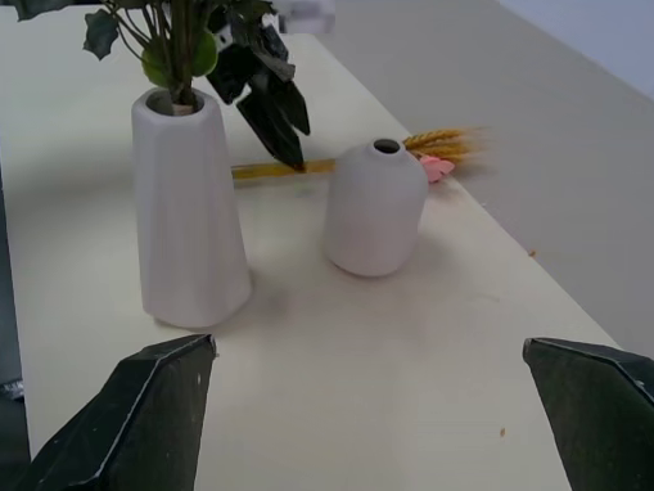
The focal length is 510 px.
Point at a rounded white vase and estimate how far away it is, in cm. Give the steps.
Location: (197, 284)
Edge pixels: (137, 211), (235, 204)
Apparent size = √((235 - 137)² + (211 - 204)²) = 98 px
Physical size ≈ 5.4 cm
Depth = focal length × physical size / apparent size = 510 × 5.4 / 98 = 28.1 cm
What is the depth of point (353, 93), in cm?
56.3
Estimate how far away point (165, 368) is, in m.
0.077
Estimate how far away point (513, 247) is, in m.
0.411
